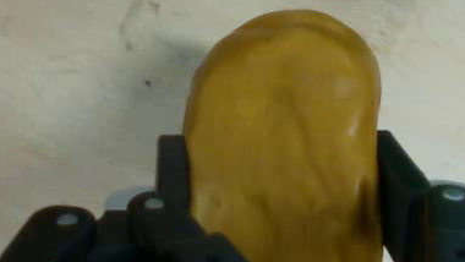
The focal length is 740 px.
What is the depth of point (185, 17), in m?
0.275
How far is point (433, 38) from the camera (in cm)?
27.8
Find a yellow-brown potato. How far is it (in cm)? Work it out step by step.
Position in the image: (289, 142)
Endpoints: (188, 149), (376, 146)
Size in the image = √((376 - 188)² + (149 - 146)²) = 188 px
Real size ≈ 4.5 cm
Distance = focal length · real size / size in the image = 740 · 4.5 / 188 = 17.7 cm
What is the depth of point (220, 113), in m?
0.180
